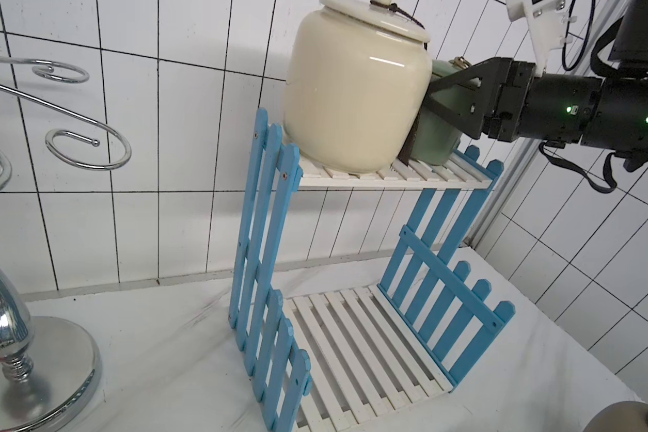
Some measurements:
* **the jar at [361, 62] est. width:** 4.6 in
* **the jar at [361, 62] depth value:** 10.4 in
